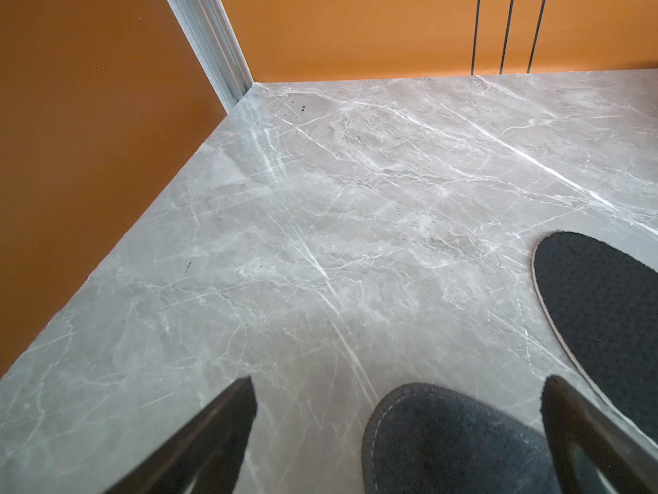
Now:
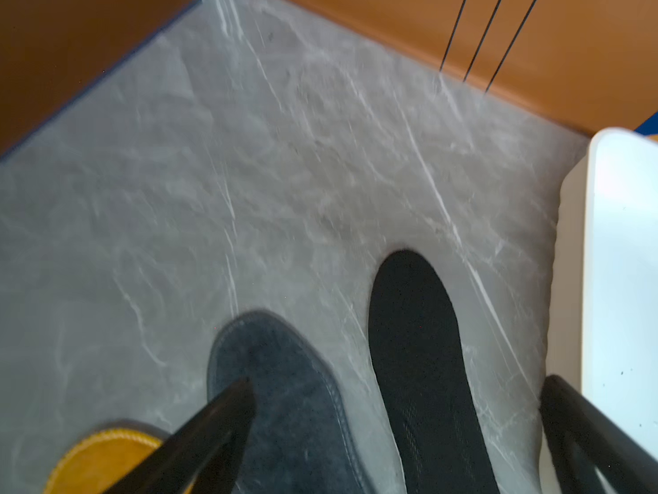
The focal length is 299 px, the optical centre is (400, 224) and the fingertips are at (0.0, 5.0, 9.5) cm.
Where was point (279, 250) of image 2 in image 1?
[396, 294]
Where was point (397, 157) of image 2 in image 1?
[479, 152]
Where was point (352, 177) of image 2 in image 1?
[441, 188]
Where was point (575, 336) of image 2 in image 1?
out of view
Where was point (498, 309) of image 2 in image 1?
out of view
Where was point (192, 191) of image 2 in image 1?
[270, 266]
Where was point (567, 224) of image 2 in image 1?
out of view
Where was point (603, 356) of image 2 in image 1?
out of view
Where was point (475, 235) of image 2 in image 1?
[624, 192]
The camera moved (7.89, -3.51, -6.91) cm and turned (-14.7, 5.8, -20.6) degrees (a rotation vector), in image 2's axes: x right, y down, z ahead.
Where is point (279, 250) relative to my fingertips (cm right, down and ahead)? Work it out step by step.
Same point in image 1: (396, 294)
Lens distortion: small
Without the rotation = (396, 294) rotated by (14.7, -5.8, 20.6) degrees = (356, 207)
Shift in x = 356 - 279 = 77 px
Pixels from centre = 356 - 400 = -44 px
Depth = (focal length × move right - pixels from centre × move ahead) / shift = (299 × 7.89 - (-44) × (-6.91)) / 77 = (2359.11 - 304.04) / 77 = 2055.07 / 77 = 26.7 cm
Right of the camera = (x - centre x) × depth / focal length = (279 - 400) × 26.7 / 299 = -10.8 cm
Down from the camera = (y - centre y) × depth / focal length = (250 - 224) × 26.7 / 299 = 2.3 cm
From the fingertips = (right, down, depth) - fingertips = (-10.8, 2.3, 26.7) - (0.0, 5.0, 9.5) = (-10.8, -2.7, 17.2) cm
Would closing now pinch that exact spot? no
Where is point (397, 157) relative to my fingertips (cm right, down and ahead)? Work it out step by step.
Same point in image 1: (479, 152)
Lens distortion: small
Without the rotation = (479, 152) rotated by (14.7, -5.8, 20.6) degrees = (489, 99)
Shift in x = 489 - 397 = 92 px
Pixels from centre = 489 - 400 = 89 px
Depth = (focal length × move right - pixels from centre × move ahead) / shift = (299 × 7.89 - 89 × (-6.91)) / 92 = (2359.11 - (-614.99)) / 92 = 2974.1 / 92 = 32.3 cm
Right of the camera ≈ -0.2 cm
Down from the camera ≈ -6.8 cm
From the fingertips = (right, down, depth) - fingertips = (-0.2, -6.8, 32.3) - (0.0, 5.0, 9.5) = (-0.2, -11.8, 22.8) cm
Would closing now pinch that exact spot? no
